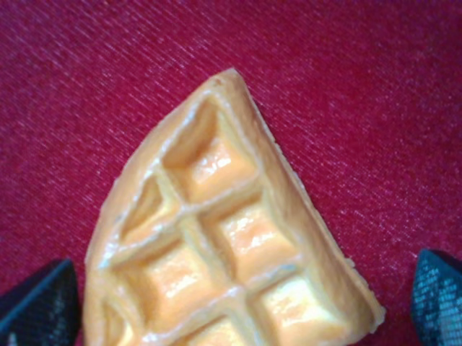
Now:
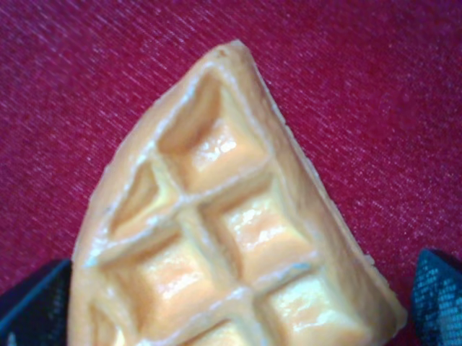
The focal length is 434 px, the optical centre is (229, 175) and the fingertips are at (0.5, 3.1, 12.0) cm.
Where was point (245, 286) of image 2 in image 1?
[239, 286]
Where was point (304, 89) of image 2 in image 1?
[293, 109]
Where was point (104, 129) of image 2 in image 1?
[112, 145]
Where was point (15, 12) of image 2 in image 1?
[32, 40]
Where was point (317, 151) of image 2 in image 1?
[304, 165]
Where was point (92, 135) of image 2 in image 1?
[101, 151]
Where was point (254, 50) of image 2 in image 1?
[247, 75]
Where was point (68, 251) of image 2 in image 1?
[79, 255]
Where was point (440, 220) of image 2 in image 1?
[416, 228]
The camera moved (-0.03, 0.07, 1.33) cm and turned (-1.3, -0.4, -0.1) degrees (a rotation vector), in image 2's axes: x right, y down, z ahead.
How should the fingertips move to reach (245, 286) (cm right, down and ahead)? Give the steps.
Same point in image 1: (239, 286)
Lens distortion: small, but there's too little parallax to triangulate reliably
Depth by eye ≈ 9.4 cm
Right of the camera = (x - centre x) * depth / focal length = (245 - 229) * 9.4 / 434 = 0.3 cm
Down from the camera = (y - centre y) * depth / focal length = (286 - 175) * 9.4 / 434 = 2.4 cm
Offset = (right, down, depth) - fingertips = (0.3, 2.4, 9.4) - (0.5, 3.1, 12.0) = (-0.2, -0.7, -2.6) cm
Between the fingers? maybe
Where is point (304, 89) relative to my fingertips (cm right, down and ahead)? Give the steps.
Same point in image 1: (293, 109)
Lens distortion: small
With the camera's turn undone = (293, 109) rotated by (1.3, 0.4, 0.1) degrees = (296, 99)
Parallax in y = 99 - 89 = 10 px
Pixels from centre = 99 - 175 = -76 px
Depth = (focal length * move down - pixels from centre * move ahead) / parallax = (434 * 0.07 - (-76) * 1.33) / 10 = (30.38 - (-101.08)) / 10 = 131.46 / 10 = 13.1 cm
Right of the camera = (x - centre x) * depth / focal length = (304 - 229) * 13.1 / 434 = 2.3 cm
Down from the camera = (y - centre y) * depth / focal length = (89 - 175) * 13.1 / 434 = -2.6 cm
Offset = (right, down, depth) - fingertips = (2.3, -2.6, 13.1) - (0.5, 3.1, 12.0) = (1.8, -5.7, 1.1) cm
Between the fingers? no
